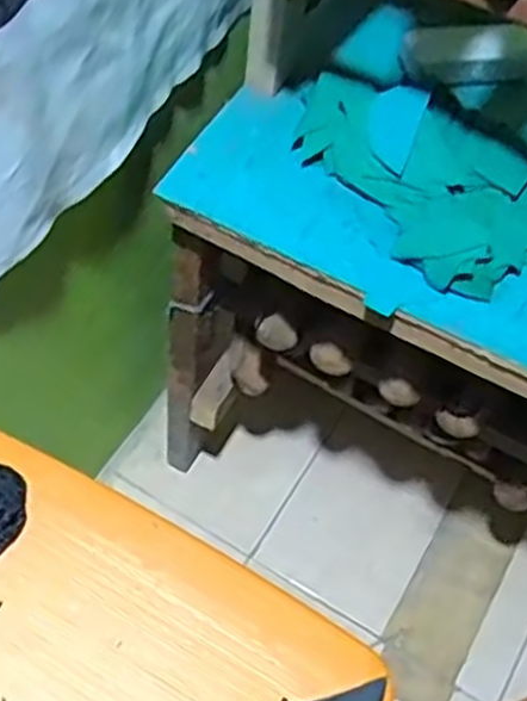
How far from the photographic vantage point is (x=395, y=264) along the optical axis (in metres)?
0.837

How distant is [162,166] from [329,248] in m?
0.246

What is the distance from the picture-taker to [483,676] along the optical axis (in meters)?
1.238

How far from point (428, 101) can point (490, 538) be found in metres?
0.767

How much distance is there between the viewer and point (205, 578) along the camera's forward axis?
547mm

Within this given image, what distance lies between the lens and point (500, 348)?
80.9 cm

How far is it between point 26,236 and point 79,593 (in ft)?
1.147

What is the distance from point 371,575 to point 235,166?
2.403 ft

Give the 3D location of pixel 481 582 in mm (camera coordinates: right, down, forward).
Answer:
(314, 337, 1297)

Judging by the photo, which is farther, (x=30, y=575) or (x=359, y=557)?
(x=359, y=557)

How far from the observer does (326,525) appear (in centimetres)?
136.0

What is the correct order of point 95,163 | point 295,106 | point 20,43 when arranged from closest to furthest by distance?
point 20,43 < point 95,163 < point 295,106

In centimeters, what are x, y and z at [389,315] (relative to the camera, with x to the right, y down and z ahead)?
(11.6, -3.2, 83.0)

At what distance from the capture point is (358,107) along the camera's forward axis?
2.862 feet

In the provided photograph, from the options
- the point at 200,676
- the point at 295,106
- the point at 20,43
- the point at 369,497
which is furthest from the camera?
the point at 369,497

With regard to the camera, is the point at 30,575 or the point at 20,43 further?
the point at 20,43

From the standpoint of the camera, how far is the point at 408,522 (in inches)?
54.46

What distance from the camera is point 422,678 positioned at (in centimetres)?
122.3

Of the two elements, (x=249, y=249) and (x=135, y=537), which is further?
(x=249, y=249)

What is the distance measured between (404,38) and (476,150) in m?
0.164

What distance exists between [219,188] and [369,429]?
61.6 cm

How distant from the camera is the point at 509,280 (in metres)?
0.854

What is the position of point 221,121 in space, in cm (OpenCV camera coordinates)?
(-4.3, -23.2, 89.9)
